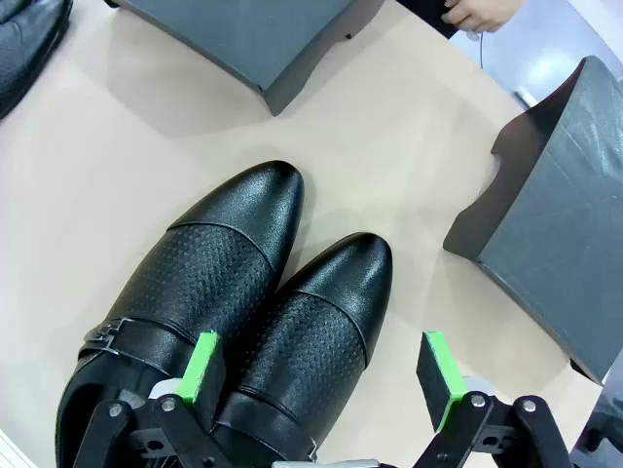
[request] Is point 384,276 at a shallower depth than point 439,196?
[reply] Yep.
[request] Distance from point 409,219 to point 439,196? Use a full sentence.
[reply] The distance separating point 439,196 and point 409,219 is roughly 3.8 centimeters.
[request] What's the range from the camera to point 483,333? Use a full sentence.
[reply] The z-distance from the camera to point 483,333 is 28.0 centimeters.
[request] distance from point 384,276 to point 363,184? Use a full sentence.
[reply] The segment joining point 384,276 and point 363,184 has a length of 8.1 centimeters.
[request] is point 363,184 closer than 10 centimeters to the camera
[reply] Nope.
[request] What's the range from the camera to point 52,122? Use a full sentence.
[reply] The distance between the lens and point 52,122 is 24.4 centimeters.
